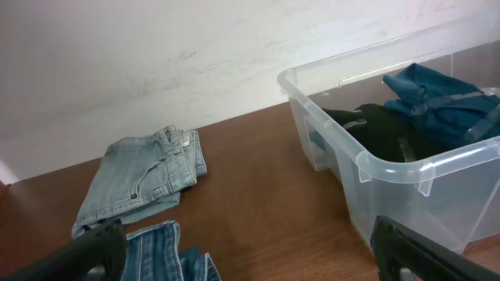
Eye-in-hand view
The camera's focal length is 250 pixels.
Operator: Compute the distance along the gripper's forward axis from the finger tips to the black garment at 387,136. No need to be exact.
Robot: About 197 millimeters.
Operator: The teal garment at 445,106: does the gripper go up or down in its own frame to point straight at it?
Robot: Down.
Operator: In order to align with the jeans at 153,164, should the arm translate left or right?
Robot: Left.
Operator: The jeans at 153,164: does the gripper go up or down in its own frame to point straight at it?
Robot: Down.
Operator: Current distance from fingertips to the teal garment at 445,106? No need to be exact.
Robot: About 321 millimeters.
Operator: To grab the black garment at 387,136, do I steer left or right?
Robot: Right.
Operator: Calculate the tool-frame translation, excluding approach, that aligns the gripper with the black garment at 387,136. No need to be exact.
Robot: 161 millimeters to the right and 54 millimeters down.
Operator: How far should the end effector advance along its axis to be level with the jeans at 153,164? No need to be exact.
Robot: About 335 millimeters.
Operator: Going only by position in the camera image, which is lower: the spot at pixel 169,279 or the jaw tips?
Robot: The spot at pixel 169,279.
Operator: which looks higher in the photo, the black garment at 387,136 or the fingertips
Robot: The black garment at 387,136.
